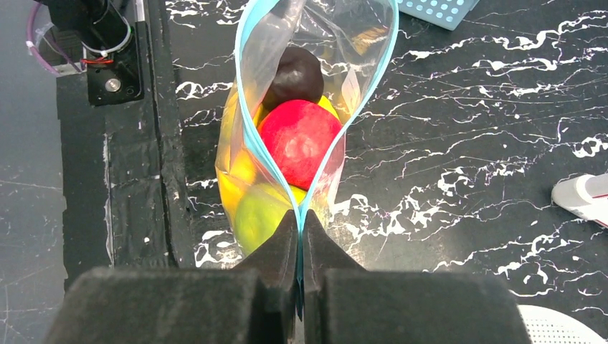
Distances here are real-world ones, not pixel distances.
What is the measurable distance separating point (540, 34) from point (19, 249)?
2.453ft

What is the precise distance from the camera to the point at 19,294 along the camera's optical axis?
0.348m

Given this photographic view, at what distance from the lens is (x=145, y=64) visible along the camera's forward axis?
42.9cm

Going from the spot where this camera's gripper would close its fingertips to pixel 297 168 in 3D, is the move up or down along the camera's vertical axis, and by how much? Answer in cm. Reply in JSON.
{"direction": "up", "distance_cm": 2.4}

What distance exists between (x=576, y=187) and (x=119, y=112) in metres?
0.565

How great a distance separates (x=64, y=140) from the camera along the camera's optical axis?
39.6cm

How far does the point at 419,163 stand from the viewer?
1.303 feet

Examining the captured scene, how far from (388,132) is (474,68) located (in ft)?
0.531

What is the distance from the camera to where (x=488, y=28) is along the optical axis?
1.485 feet

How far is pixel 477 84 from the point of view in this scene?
428 millimetres

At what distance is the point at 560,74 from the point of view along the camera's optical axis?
43.5cm

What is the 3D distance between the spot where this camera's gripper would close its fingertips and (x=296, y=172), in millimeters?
81

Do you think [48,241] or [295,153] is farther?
[48,241]

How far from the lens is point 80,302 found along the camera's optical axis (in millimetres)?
32

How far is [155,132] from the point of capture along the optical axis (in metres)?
0.405

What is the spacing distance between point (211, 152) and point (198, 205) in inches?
2.71

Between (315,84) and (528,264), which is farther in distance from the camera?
(528,264)

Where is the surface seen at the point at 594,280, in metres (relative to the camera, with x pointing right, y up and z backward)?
(0.342, -0.124, -0.363)

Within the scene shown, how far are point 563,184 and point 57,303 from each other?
1.982 feet

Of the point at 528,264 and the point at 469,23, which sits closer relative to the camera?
the point at 528,264

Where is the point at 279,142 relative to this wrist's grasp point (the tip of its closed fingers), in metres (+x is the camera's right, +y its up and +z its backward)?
(-0.016, 0.043, -0.079)

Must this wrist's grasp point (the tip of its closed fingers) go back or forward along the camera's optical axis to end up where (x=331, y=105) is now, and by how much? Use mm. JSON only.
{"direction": "forward", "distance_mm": 115}

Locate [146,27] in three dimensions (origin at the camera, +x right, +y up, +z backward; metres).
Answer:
(-0.228, 0.213, -0.445)

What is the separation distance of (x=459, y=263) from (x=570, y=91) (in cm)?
29.6

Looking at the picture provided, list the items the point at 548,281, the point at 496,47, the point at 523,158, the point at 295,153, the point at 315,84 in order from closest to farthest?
the point at 295,153 < the point at 315,84 < the point at 548,281 < the point at 523,158 < the point at 496,47

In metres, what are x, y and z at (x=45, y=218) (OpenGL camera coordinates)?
(-0.312, -0.052, -0.370)

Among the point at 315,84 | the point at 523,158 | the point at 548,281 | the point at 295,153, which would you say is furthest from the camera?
the point at 523,158
